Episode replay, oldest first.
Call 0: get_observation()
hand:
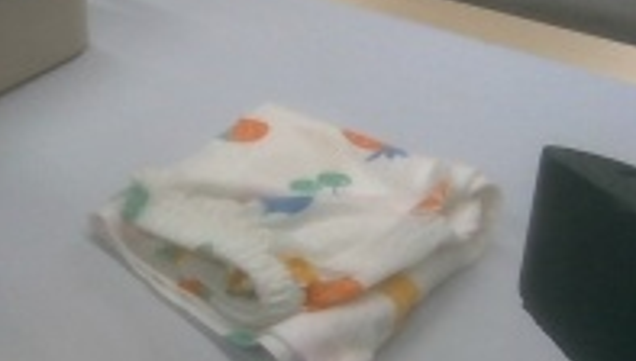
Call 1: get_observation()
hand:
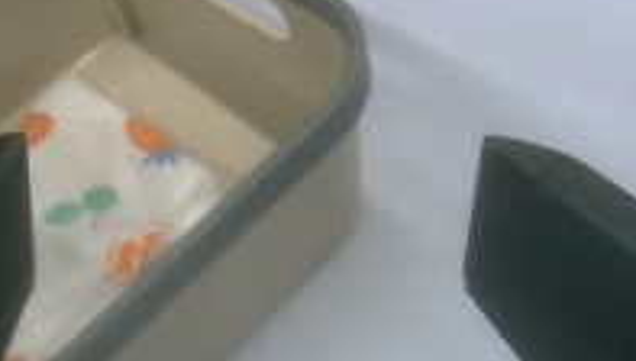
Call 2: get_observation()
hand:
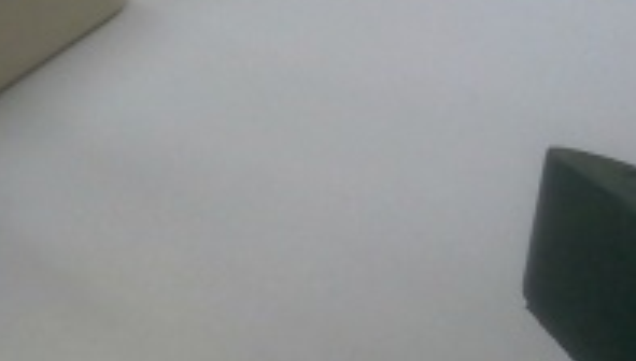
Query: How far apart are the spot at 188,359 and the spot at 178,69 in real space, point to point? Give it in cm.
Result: around 19 cm
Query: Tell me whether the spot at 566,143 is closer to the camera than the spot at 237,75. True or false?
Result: true
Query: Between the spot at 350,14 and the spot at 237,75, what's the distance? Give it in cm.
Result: around 8 cm
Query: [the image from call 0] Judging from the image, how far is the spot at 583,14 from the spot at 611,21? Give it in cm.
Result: around 8 cm
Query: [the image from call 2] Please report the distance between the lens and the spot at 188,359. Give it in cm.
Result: around 25 cm
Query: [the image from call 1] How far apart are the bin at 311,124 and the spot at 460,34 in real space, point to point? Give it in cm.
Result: around 15 cm
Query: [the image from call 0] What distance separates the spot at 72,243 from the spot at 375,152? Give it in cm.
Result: around 16 cm
